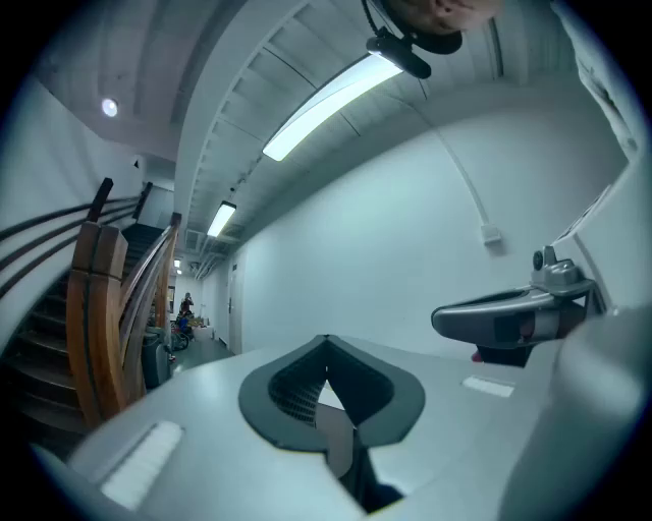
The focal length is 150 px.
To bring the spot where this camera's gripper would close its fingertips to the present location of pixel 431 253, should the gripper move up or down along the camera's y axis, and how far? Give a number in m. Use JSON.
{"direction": "up", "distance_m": 0.086}

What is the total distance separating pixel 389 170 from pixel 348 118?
65.4 centimetres

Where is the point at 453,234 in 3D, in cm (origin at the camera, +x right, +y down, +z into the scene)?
(67.9, -13.4, 67.1)

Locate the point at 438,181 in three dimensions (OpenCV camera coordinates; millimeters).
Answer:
(680, -472, 745)

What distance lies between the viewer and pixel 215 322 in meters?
3.815

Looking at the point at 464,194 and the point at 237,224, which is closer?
the point at 464,194

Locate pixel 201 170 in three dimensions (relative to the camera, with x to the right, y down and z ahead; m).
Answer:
(-1.516, -1.092, 1.411)

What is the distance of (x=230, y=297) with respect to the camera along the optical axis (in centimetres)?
288.8

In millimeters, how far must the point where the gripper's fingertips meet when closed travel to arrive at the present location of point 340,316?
1033

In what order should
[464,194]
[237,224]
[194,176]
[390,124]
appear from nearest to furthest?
[464,194] < [390,124] < [194,176] < [237,224]

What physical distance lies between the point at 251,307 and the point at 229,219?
5.557ft

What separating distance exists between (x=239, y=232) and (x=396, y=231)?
3.182 m

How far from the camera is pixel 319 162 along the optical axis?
156.5cm

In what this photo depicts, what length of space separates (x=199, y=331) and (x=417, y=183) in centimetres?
568.9

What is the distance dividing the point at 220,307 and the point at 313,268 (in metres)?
3.571

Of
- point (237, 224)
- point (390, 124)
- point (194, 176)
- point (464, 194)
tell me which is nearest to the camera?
point (464, 194)

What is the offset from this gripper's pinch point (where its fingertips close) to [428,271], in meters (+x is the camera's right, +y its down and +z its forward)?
(0.547, 0.009, 0.630)

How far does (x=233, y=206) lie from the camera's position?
174.9 cm

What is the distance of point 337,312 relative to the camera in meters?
1.096

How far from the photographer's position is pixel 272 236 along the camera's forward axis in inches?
77.65

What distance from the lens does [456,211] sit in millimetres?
668

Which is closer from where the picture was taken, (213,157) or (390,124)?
(390,124)

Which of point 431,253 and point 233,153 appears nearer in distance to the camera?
point 431,253

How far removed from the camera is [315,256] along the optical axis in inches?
53.09

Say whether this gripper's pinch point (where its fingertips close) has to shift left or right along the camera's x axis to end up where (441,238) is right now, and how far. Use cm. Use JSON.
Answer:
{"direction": "right", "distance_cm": 61.9}

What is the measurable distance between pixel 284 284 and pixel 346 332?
0.869m

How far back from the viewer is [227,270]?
10.963 feet
